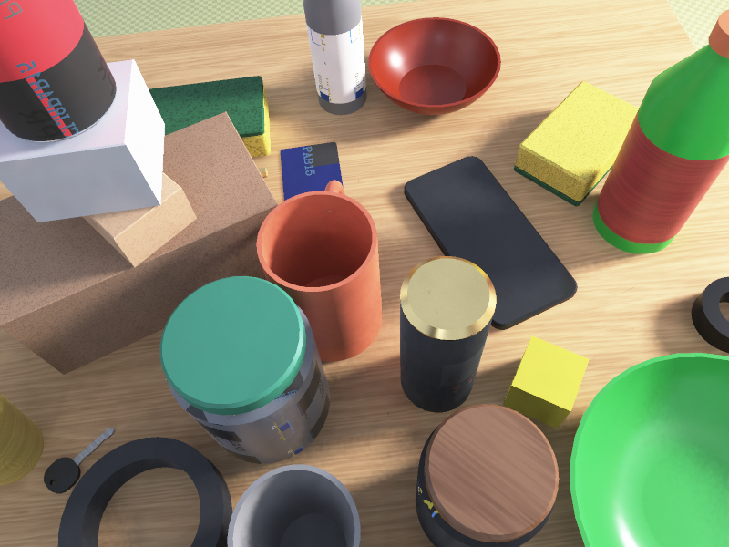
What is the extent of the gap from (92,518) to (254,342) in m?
0.180

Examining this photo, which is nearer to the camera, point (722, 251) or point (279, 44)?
point (722, 251)

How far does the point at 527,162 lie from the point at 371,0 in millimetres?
1401

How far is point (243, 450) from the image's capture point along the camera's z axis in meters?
0.383

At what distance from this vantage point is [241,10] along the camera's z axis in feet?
5.701

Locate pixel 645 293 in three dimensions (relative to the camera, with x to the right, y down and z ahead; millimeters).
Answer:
(221, 15, 470)

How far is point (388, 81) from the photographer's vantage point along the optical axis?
1.929 feet

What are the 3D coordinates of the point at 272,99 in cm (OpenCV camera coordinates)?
(-9.3, -17.5, 60.2)

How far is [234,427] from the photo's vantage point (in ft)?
1.104

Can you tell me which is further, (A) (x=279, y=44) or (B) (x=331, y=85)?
(A) (x=279, y=44)

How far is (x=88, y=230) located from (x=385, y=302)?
0.738 ft

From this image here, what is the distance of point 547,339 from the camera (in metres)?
0.454

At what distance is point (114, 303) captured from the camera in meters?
0.422

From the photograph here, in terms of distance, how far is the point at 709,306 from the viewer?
0.440m

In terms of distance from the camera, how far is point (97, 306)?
417 millimetres

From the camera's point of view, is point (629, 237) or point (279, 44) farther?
point (279, 44)

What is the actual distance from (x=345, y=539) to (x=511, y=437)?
0.143 m
